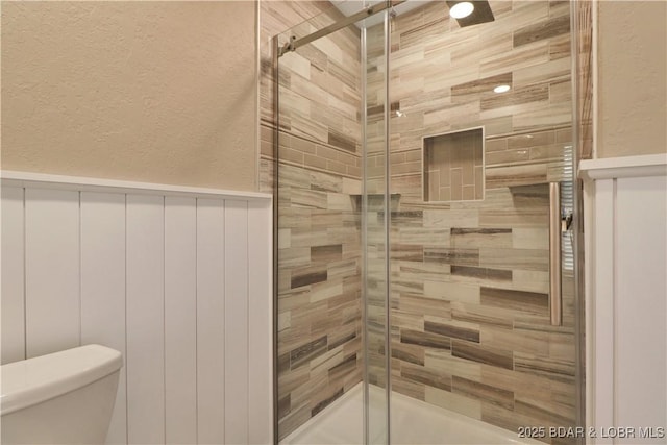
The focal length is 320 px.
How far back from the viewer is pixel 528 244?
145 centimetres

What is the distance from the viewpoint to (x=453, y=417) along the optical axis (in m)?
1.63

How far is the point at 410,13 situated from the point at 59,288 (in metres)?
1.83

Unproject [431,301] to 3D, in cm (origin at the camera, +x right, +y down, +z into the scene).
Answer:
(53, 42, 173)

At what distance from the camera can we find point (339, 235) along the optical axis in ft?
4.99

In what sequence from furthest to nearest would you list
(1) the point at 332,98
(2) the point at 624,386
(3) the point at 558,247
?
1. (1) the point at 332,98
2. (3) the point at 558,247
3. (2) the point at 624,386

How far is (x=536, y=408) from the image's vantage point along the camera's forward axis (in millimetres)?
1450

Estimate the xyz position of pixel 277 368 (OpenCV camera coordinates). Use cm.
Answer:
(-25, 64, 143)

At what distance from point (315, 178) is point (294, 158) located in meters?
0.13

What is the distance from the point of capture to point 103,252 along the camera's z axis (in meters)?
0.89

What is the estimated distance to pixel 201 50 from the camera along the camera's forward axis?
44.7 inches

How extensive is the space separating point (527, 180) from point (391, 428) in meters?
1.30

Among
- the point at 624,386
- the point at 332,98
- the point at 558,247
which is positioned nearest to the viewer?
the point at 624,386

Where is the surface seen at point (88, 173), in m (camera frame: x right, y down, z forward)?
(-0.66, -0.13, 0.86)

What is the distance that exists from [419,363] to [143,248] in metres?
1.47

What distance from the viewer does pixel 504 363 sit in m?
1.53

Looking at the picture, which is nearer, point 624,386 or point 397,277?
point 624,386

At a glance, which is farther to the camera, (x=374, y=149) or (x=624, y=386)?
(x=374, y=149)

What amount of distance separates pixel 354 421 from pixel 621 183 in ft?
4.63

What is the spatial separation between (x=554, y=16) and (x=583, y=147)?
2.08 ft

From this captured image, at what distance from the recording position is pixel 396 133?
5.70 feet

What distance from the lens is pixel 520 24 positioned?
4.76ft

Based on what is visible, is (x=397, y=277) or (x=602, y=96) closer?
(x=602, y=96)
